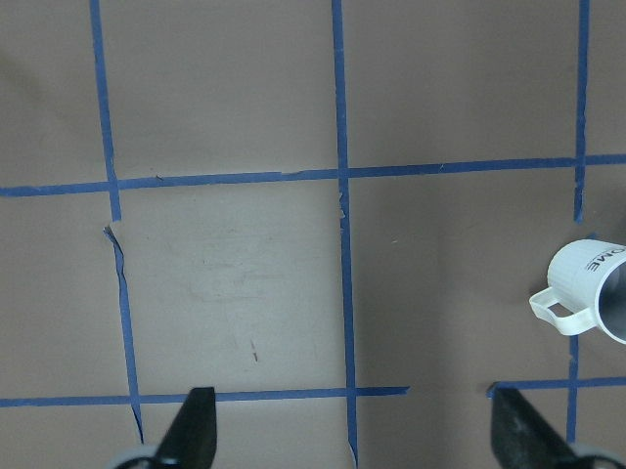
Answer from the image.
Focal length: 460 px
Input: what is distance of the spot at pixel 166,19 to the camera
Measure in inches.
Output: 17.6
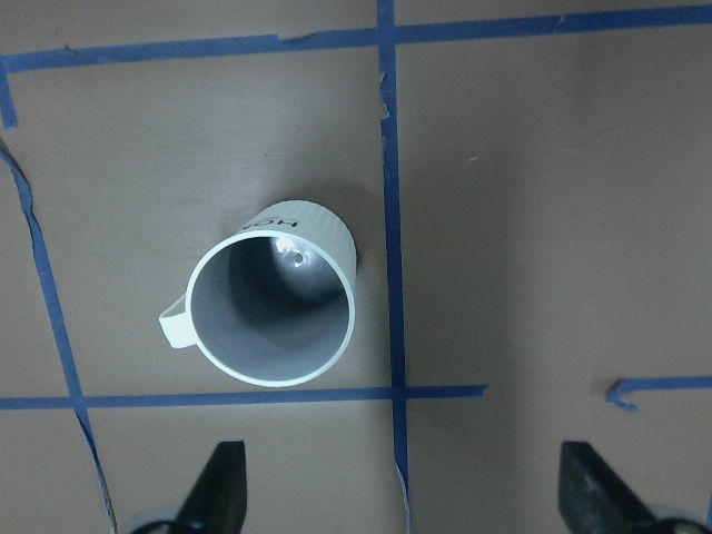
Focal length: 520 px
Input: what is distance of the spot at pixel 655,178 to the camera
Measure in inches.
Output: 12.9
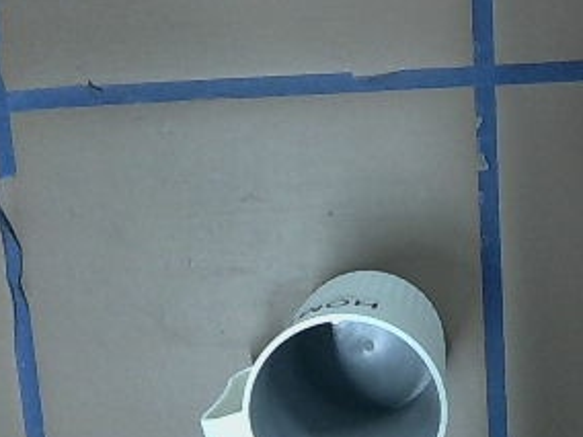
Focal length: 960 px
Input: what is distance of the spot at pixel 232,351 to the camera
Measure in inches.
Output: 19.8
